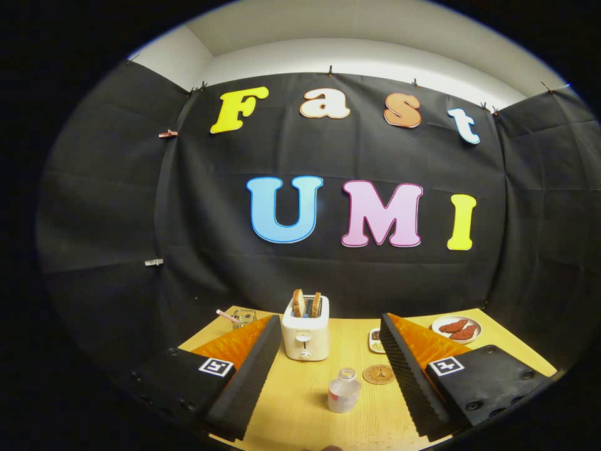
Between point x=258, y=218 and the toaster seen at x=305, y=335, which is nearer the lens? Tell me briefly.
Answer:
That's the toaster seen at x=305, y=335.
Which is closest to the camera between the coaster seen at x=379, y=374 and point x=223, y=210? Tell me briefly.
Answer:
The coaster seen at x=379, y=374 is closer to the camera.
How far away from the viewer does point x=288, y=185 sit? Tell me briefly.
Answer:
Maybe 816 millimeters.
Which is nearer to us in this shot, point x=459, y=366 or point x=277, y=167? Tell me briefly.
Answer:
Point x=459, y=366 is closer.
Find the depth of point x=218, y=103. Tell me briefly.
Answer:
About 855 millimeters from the camera.
